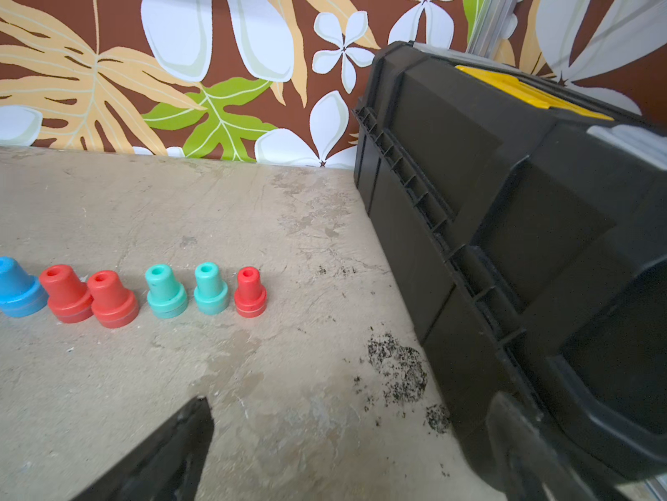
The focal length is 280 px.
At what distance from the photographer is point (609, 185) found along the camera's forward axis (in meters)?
0.109

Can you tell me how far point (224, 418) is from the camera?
18.9 cm

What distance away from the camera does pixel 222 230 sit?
1.056 ft

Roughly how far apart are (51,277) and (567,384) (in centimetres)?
30.4

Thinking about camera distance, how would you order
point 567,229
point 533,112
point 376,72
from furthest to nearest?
point 376,72 → point 533,112 → point 567,229

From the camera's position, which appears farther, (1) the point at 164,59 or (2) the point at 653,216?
(1) the point at 164,59

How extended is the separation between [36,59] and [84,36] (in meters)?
0.068

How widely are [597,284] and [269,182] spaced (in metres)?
0.382

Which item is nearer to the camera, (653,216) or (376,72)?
(653,216)

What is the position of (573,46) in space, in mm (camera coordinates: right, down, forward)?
(275, -217, 305)

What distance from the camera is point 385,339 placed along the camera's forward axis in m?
0.249

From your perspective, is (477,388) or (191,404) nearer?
(191,404)

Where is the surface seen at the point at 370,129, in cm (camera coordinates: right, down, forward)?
(4.6, -13.6, 33.5)

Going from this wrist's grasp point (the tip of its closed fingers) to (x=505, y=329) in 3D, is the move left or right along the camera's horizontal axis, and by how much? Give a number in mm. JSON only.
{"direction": "right", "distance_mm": 81}

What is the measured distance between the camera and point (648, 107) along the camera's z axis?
0.239 m

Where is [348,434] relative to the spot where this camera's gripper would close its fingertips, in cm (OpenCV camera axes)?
(0.5, 6.6, 9.5)

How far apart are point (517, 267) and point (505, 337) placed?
3.6 cm

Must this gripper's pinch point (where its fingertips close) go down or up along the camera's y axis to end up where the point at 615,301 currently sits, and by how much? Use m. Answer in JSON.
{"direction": "up", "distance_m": 0.033}

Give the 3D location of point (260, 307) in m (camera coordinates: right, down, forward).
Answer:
(-0.061, 0.045, 0.243)

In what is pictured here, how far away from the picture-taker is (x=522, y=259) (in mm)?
141

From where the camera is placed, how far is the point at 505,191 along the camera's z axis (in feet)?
0.481

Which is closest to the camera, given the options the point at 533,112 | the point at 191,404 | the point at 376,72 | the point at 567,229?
the point at 191,404

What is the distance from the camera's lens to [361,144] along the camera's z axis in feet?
1.300

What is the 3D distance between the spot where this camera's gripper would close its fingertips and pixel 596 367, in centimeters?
9.9

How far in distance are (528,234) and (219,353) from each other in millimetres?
218

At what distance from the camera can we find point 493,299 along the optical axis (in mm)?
145
